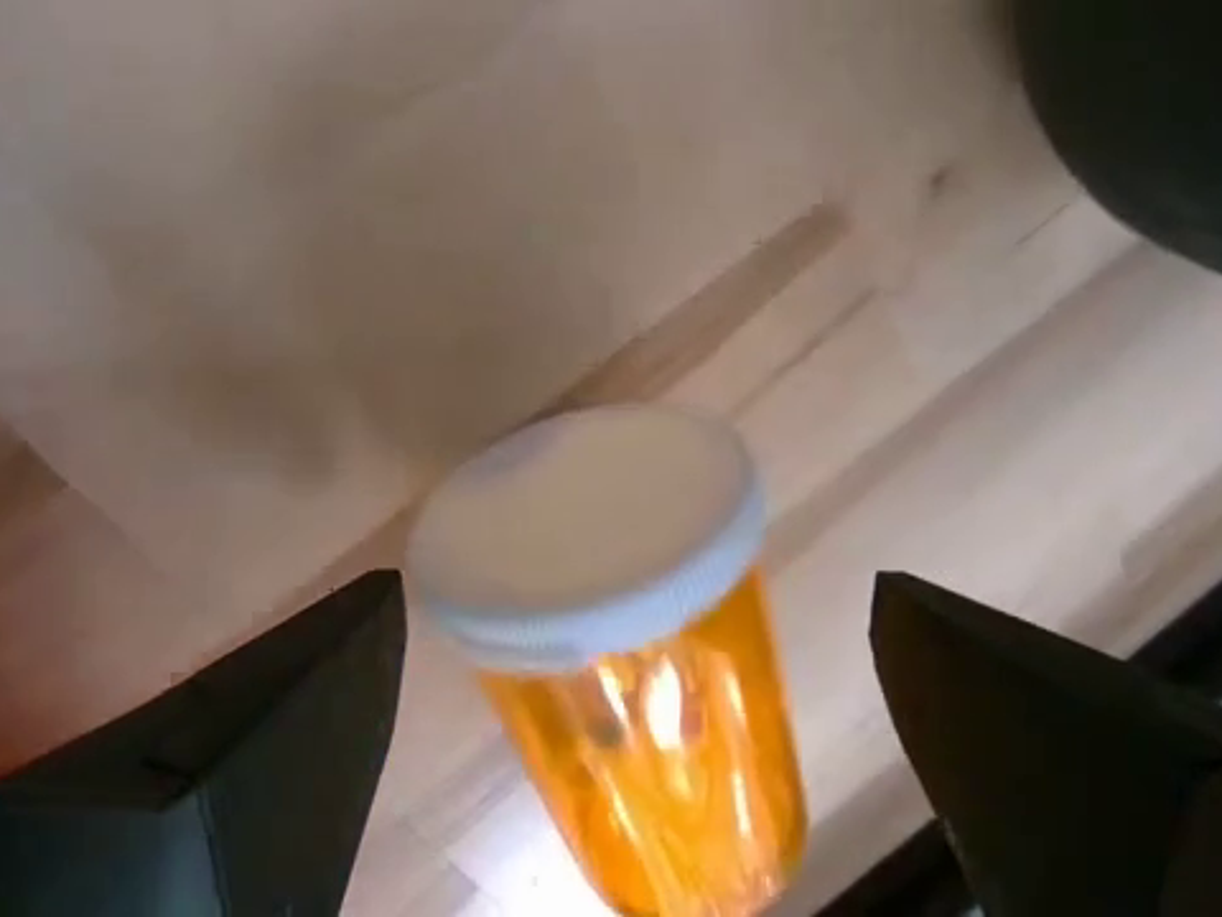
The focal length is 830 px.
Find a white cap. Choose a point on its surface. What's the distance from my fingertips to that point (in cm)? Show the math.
Where the fingertips would meet: at (654, 597), depth ≈ 10.9 cm
White cap: at (589, 533), depth ≈ 9.6 cm
Ahead = object depth - fingertip depth = 9.6 - 10.9 = -1.3 cm
Right of the fingertips ≈ -0.9 cm
Down from the fingertips ≈ -1.0 cm
Distance = √(ahead² + right² + down²) = √((-1.3)² + (-0.9)² + (-1.0)²) = 1.9 cm
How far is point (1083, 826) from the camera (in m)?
0.068
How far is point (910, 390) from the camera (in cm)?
14.5
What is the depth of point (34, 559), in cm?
10.5
